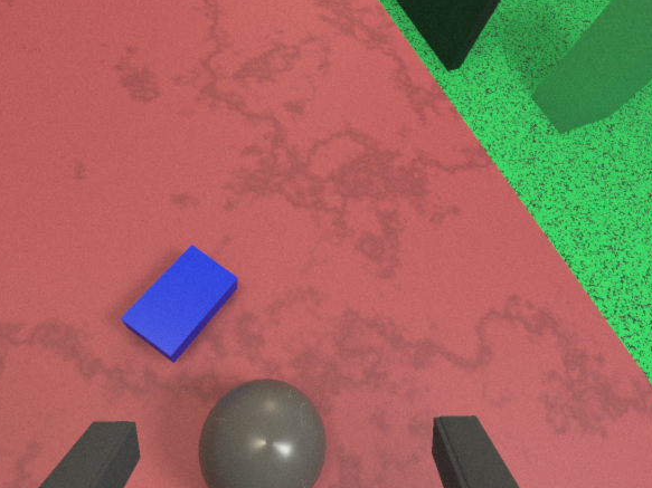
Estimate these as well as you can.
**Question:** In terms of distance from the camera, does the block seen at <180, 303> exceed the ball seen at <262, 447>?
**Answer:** Yes

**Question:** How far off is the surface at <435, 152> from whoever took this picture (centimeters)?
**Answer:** 40.2 centimeters

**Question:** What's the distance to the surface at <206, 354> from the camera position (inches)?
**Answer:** 11.3 inches

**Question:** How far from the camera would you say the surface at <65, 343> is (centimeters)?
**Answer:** 27.2 centimeters

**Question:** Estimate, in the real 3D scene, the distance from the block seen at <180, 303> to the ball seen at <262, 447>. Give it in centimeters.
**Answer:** 10.8 centimeters

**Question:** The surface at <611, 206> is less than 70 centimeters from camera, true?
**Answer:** No

